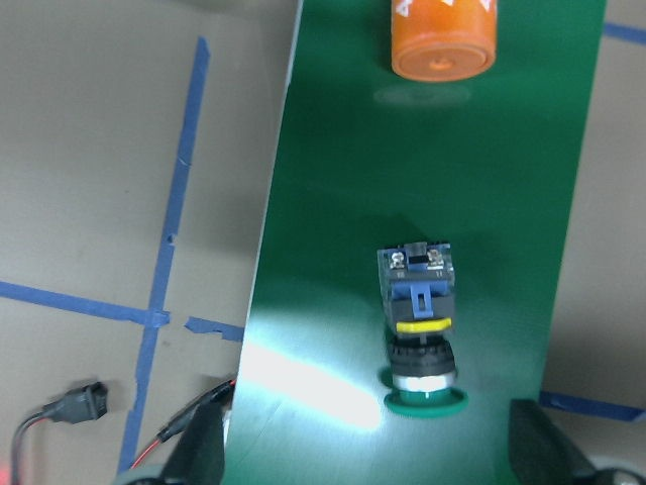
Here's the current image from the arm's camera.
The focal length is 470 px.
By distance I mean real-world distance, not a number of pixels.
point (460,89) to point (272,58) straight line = 13cm
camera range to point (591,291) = 30cm
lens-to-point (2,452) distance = 31cm
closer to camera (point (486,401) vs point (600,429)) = Point (486,401)
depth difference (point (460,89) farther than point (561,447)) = 12cm
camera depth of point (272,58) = 31cm
